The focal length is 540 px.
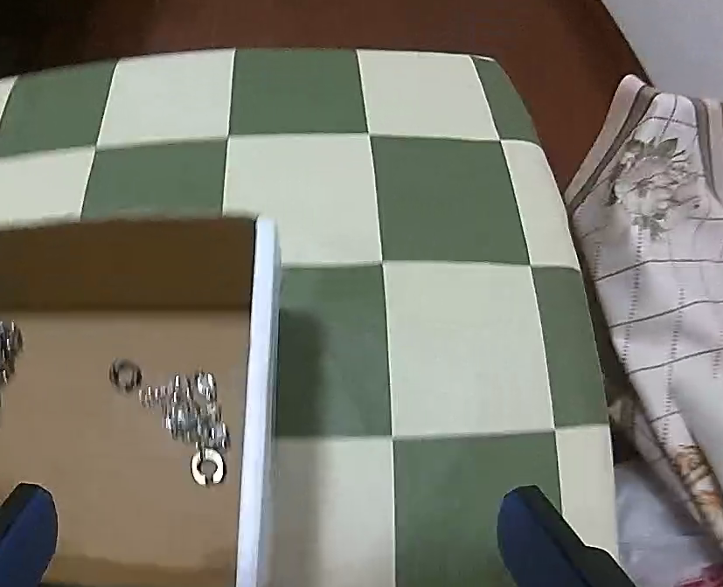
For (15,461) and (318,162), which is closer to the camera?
(15,461)

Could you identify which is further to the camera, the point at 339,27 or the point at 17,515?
the point at 339,27

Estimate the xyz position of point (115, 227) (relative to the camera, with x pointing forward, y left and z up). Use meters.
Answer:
(0.173, 0.084, 0.024)

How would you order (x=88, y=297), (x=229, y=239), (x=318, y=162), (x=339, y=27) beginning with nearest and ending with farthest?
(x=229, y=239), (x=88, y=297), (x=318, y=162), (x=339, y=27)

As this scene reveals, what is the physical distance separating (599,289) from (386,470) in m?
0.46

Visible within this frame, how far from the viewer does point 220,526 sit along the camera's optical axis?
19.3cm

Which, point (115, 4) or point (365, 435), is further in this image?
point (115, 4)

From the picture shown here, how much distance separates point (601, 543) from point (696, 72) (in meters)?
0.91

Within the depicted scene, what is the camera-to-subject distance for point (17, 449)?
19.4 cm

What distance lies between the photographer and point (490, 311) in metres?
0.25

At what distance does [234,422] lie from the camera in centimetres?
21.2

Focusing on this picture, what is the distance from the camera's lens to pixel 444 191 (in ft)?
0.90

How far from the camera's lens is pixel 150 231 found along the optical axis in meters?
0.18

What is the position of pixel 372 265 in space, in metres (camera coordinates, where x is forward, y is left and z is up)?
(0.251, -0.005, 0.013)

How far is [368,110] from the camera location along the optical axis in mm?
293

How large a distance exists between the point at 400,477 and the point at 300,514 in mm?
43

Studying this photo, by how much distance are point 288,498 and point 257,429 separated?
0.241ft

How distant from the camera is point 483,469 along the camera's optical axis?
0.708ft

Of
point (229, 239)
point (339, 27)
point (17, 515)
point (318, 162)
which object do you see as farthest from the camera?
point (339, 27)

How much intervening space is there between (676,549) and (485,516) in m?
0.47

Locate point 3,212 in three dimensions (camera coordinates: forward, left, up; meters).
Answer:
(0.245, 0.192, 0.048)

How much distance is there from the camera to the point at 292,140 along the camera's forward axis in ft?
0.91

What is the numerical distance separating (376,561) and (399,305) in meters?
0.11
